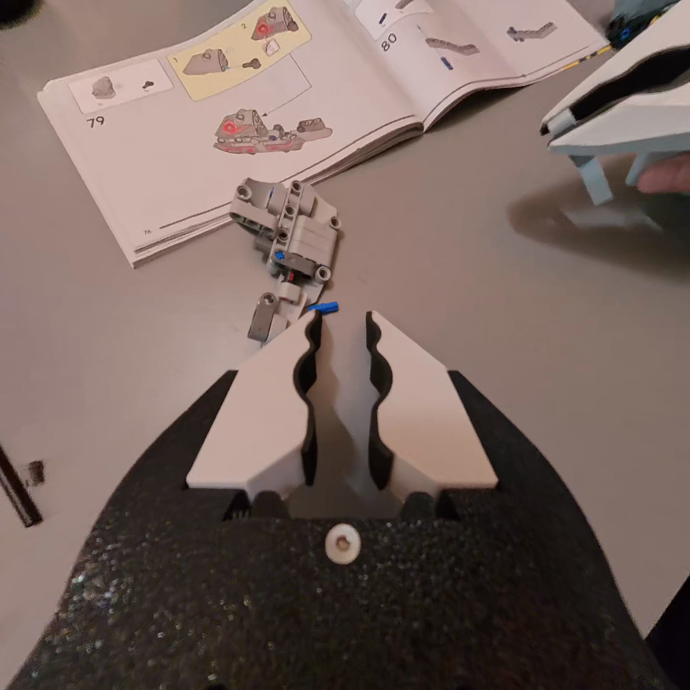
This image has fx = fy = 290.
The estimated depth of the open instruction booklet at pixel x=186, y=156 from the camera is 0.17 meters.
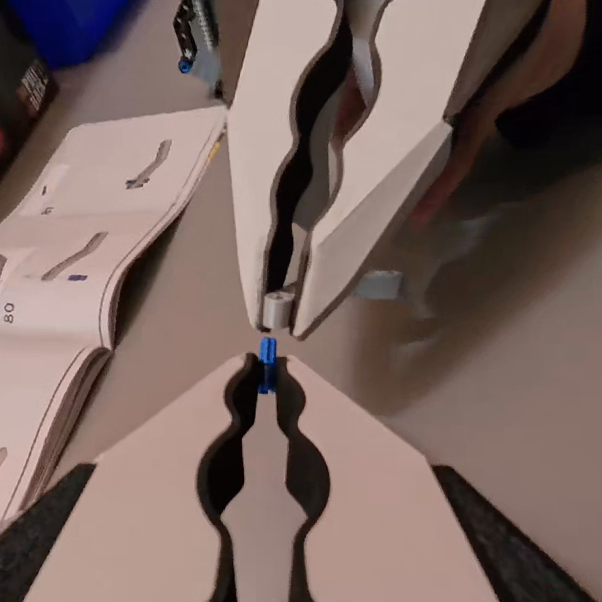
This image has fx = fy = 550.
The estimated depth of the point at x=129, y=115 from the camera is 0.41 meters.
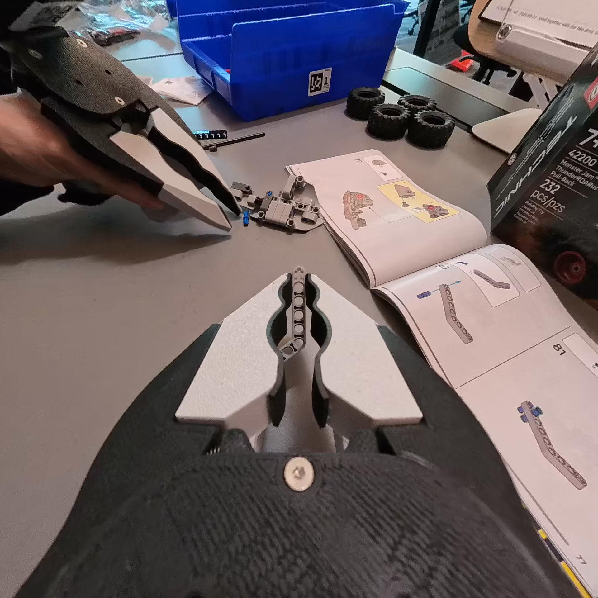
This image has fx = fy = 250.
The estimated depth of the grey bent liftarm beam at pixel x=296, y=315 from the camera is 0.15 meters.
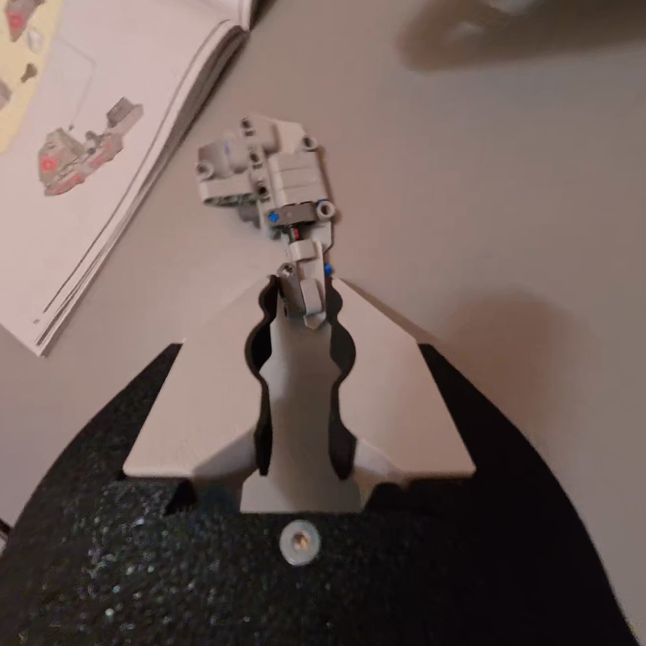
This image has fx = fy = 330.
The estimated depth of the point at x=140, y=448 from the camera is 0.07 meters.
